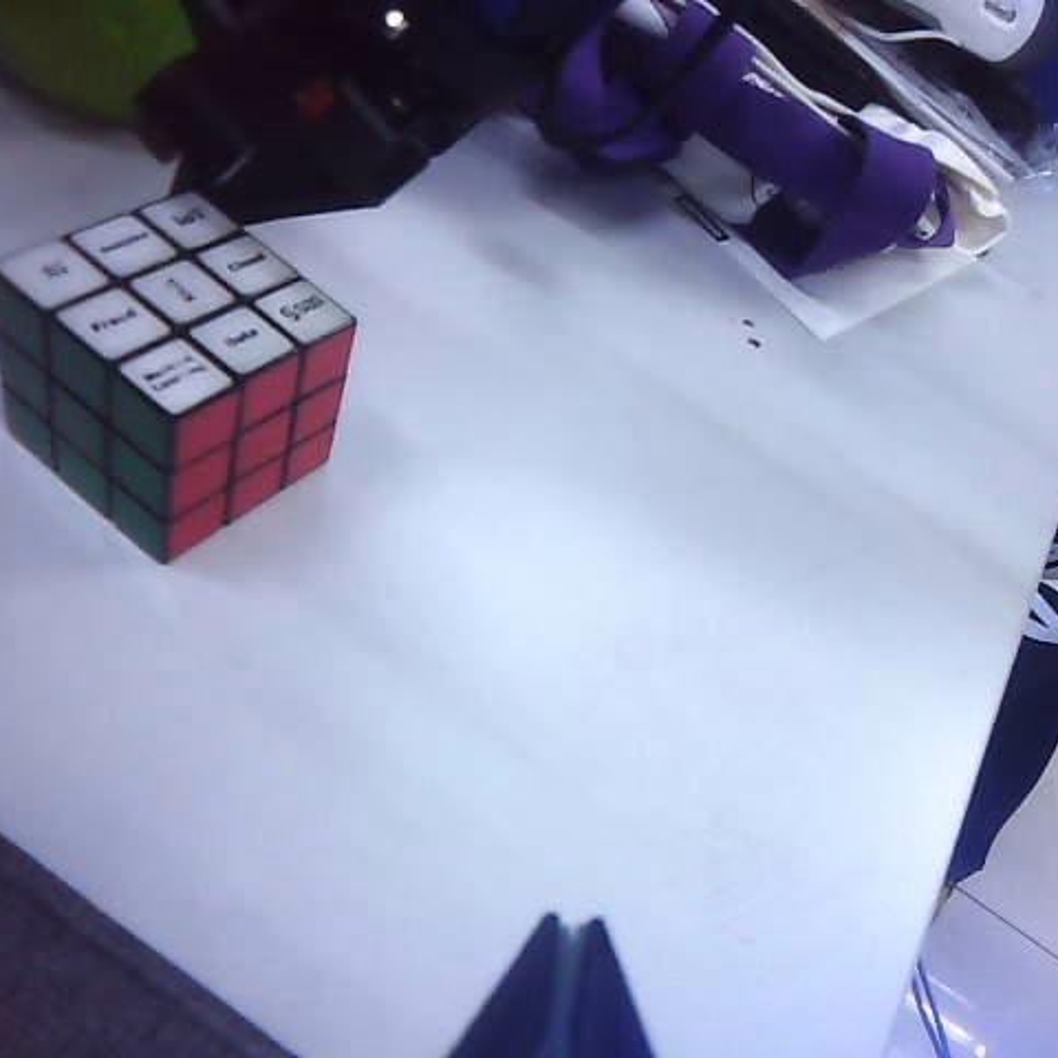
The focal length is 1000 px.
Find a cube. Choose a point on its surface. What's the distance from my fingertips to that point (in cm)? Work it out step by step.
Where the fingertips would meet: pixel (571, 932), depth ~ 9.5 cm
Cube: pixel (173, 362), depth ~ 22.0 cm
Ahead = object depth - fingertip depth = 22.0 - 9.5 = 12.5 cm
Right of the fingertips ~ -9.9 cm
Down from the fingertips ~ -7.5 cm
Total distance = sqrt(ahead**2 + right**2 + down**2) = sqrt(12.5**2 + (-9.9)**2 + (-7.5)**2) = 17.6 cm
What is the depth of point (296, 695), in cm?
24.5
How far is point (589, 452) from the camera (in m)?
0.332
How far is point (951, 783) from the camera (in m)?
0.310
